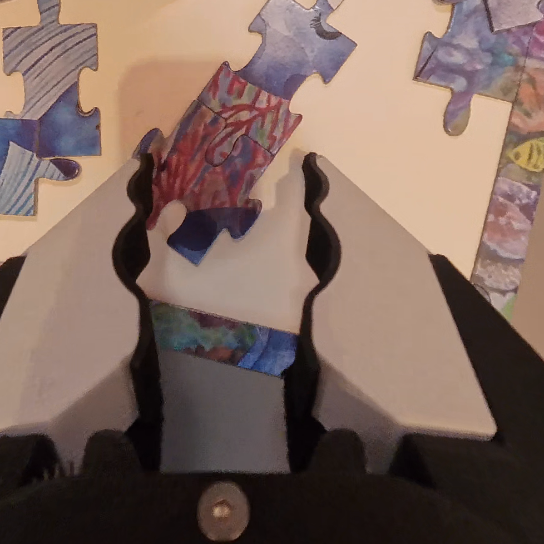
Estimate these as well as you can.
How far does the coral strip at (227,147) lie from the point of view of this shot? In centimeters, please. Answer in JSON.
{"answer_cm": 15.1}
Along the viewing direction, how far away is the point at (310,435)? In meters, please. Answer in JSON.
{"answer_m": 0.167}
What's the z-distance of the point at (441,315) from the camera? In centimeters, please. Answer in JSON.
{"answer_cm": 8.4}
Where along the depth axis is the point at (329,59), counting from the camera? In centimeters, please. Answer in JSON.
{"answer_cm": 14.7}
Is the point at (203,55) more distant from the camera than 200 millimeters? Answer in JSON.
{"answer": false}
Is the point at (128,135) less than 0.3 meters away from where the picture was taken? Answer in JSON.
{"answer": true}
